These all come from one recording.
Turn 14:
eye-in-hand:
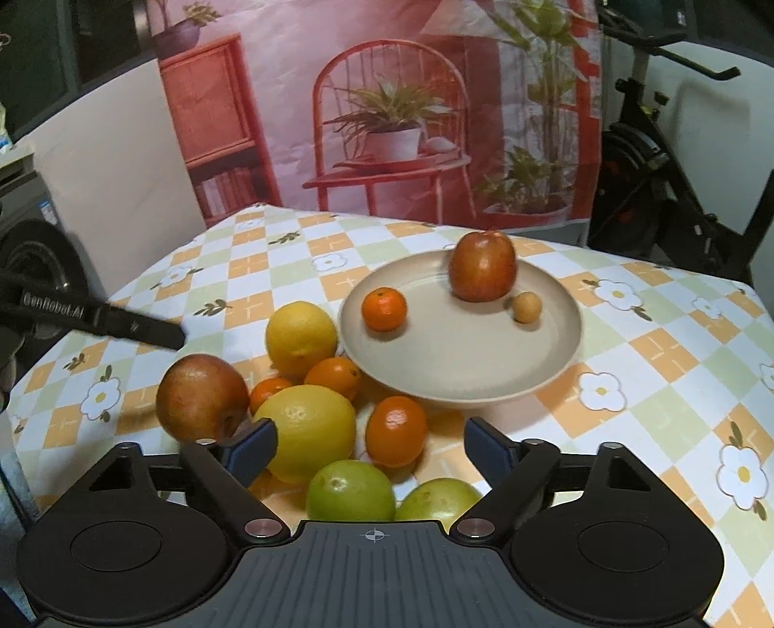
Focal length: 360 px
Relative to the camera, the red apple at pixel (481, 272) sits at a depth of 286 mm.
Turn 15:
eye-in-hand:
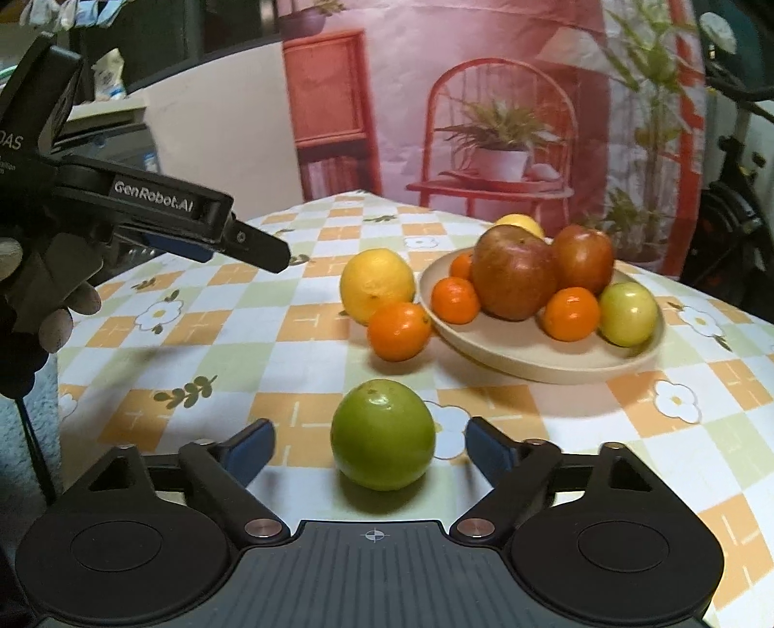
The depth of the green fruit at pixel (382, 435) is 133 mm.
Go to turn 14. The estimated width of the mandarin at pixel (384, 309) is 38 mm.
